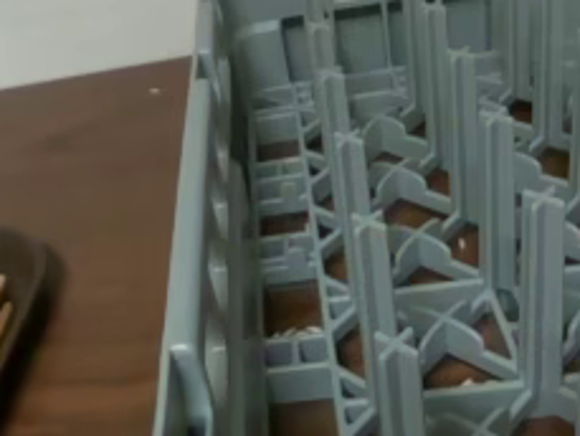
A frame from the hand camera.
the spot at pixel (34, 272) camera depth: 15.8 in
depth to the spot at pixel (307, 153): 17.4 in
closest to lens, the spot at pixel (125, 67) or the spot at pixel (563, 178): the spot at pixel (563, 178)
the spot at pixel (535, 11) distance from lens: 18.0 in
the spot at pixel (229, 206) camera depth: 11.6 in
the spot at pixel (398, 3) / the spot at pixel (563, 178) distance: 5.8 in
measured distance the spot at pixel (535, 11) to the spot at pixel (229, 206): 9.8 in
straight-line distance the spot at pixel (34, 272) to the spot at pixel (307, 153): 6.1 in
